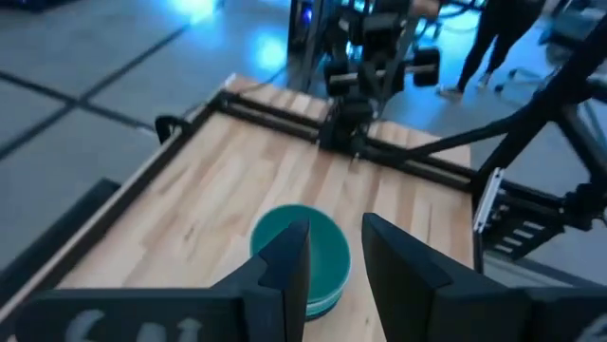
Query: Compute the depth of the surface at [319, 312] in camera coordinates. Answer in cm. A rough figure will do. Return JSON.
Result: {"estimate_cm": 47}
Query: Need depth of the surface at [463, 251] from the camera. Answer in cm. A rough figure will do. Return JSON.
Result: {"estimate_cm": 69}
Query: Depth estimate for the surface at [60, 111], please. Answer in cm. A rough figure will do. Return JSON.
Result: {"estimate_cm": 208}
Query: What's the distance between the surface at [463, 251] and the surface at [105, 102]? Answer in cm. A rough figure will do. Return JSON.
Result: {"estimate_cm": 246}
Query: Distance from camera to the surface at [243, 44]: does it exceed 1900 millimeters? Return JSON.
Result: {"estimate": true}
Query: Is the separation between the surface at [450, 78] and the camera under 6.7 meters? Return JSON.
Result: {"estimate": true}
